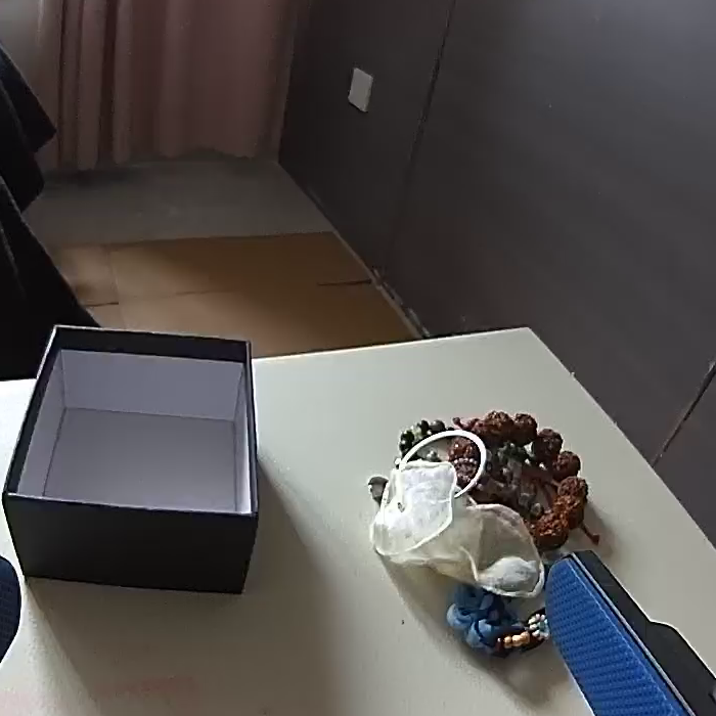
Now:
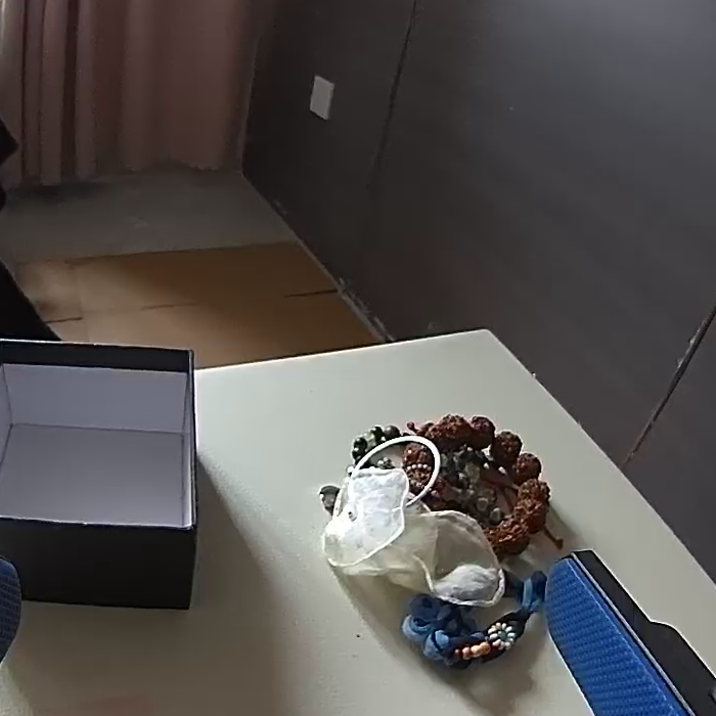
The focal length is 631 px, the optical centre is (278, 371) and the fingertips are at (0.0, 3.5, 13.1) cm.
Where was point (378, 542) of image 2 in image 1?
[427, 533]
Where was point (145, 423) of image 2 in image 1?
[201, 411]
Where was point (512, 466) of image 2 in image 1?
[553, 463]
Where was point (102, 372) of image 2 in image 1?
[160, 360]
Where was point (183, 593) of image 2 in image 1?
[238, 578]
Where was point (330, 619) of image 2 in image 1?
[377, 605]
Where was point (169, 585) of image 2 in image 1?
[224, 570]
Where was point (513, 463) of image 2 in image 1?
[554, 460]
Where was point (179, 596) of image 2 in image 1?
[233, 581]
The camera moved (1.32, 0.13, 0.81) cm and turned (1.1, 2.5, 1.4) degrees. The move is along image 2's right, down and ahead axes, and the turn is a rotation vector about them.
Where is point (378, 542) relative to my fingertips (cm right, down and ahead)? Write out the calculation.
Match in image 1: (427, 533)
Lens distortion: too large to triangulate
Estimated depth ≈ 27.5 cm
Right of the camera ≈ 4.5 cm
Down from the camera ≈ 7.7 cm
From the fingertips = (right, down, depth) − fingertips = (4.5, 7.7, 27.5) − (0.0, 3.5, 13.1) = (4.5, 4.2, 14.4) cm
Between the fingers? no
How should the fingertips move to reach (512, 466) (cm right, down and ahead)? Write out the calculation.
Match in image 1: (553, 463)
Lens distortion: too large to triangulate
Estimated depth ≈ 33.8 cm
Right of the camera ≈ 13.3 cm
Down from the camera ≈ 5.4 cm
From the fingertips = (right, down, depth) − fingertips = (13.3, 5.4, 33.8) − (0.0, 3.5, 13.1) = (13.3, 1.9, 20.7) cm
Between the fingers? no
